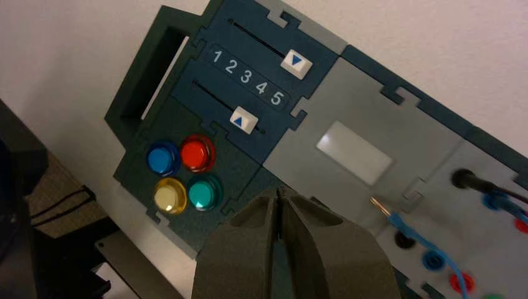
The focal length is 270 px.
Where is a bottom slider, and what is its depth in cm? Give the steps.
Location: (245, 120)
Edge pixels: (232, 112), (254, 127)
Size in the image = √((254 - 232)² + (127 - 112)²) = 27 px
Actual size ≈ 2.0 cm
Depth = focal length · actual size / size in the image = 270 · 2.0 / 27 = 20.0 cm
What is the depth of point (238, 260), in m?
0.071
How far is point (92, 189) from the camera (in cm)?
36.8
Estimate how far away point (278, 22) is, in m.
0.197
